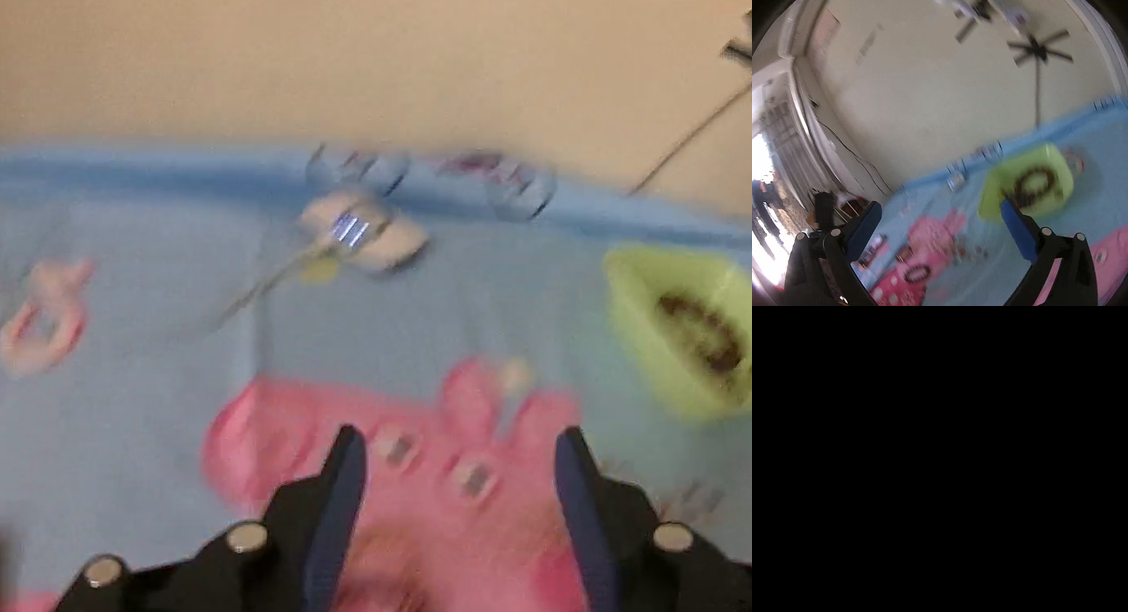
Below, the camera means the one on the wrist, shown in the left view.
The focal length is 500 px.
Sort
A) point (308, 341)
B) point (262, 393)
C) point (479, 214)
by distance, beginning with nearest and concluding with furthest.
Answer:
point (262, 393) → point (308, 341) → point (479, 214)

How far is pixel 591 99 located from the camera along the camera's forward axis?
0.441 meters

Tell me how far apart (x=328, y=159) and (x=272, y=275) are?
0.127 m

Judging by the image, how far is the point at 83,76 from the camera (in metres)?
0.360

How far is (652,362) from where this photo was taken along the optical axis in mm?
313

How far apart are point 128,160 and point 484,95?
326mm

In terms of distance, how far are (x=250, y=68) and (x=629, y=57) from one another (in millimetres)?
355

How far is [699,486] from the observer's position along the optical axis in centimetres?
25.9

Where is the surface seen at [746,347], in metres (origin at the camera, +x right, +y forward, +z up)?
(0.329, 0.364, -0.035)

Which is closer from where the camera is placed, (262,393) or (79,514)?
(79,514)

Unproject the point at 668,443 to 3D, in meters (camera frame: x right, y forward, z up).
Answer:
(0.191, 0.286, -0.091)

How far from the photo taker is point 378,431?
0.271 meters

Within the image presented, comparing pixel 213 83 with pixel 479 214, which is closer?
pixel 213 83

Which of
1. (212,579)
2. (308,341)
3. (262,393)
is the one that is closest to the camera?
(212,579)

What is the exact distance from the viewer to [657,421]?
0.982 ft

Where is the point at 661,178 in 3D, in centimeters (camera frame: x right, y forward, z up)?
(32.6, 50.9, 15.4)

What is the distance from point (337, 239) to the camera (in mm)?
387

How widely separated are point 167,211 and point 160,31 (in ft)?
0.503

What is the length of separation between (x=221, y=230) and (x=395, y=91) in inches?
7.53

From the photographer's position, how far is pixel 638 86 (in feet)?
1.417

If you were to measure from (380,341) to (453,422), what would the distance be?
73mm

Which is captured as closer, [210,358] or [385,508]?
[385,508]

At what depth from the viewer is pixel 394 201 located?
44.1 centimetres
